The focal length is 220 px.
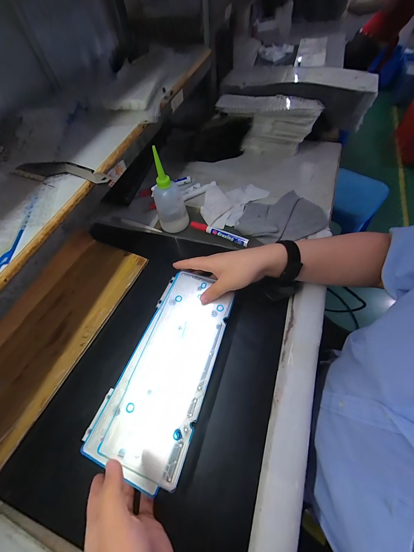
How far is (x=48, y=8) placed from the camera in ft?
1.394

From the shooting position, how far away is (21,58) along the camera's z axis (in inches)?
16.59

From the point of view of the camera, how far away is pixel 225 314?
1.174 feet

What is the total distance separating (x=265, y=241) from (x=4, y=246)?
42.0cm

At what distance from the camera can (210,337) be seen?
0.339 meters

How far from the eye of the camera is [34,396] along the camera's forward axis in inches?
13.68

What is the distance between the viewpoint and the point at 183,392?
11.94 inches

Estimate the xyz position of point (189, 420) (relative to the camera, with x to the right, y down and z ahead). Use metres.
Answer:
(-0.023, 0.188, 0.287)

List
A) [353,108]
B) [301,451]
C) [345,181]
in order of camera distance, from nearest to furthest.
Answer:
[301,451]
[353,108]
[345,181]

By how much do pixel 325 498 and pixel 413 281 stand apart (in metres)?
0.294

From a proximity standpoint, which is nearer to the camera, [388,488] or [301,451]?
[388,488]

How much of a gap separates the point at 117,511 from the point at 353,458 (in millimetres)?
246

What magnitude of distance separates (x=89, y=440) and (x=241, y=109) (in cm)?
75.8

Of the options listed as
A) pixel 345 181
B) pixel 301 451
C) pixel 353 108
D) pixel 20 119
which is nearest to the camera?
pixel 301 451

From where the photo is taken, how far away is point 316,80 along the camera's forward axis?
0.639m

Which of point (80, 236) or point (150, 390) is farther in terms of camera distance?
point (80, 236)

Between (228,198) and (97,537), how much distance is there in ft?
1.866

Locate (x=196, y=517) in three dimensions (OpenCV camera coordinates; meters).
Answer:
(-0.012, 0.286, 0.260)

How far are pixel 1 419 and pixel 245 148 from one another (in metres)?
0.792

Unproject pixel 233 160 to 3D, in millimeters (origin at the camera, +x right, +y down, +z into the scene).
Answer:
(79, -345, 656)

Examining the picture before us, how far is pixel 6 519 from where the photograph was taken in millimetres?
288

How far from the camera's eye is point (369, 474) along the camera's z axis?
0.218m

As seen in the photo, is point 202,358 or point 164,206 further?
point 164,206
